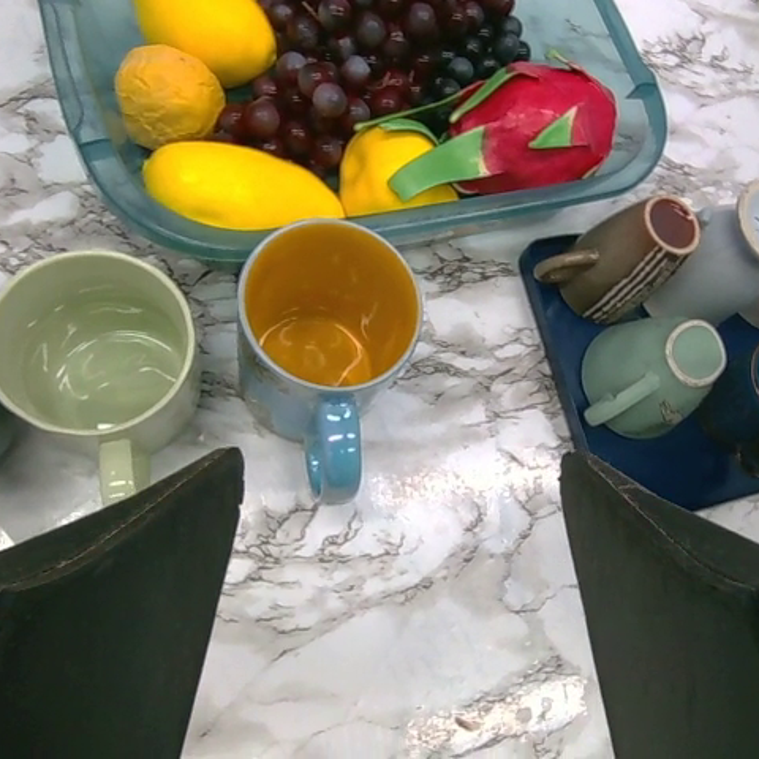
Question: Which direction, right or left, in the camera's frame, would you tell someone to slide the green mug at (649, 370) so it sits level with the gripper side to side?
Answer: left

Question: Which vertical edge of the picture, right or left, is nearest to the navy tray at (680, 465)?
Answer: right

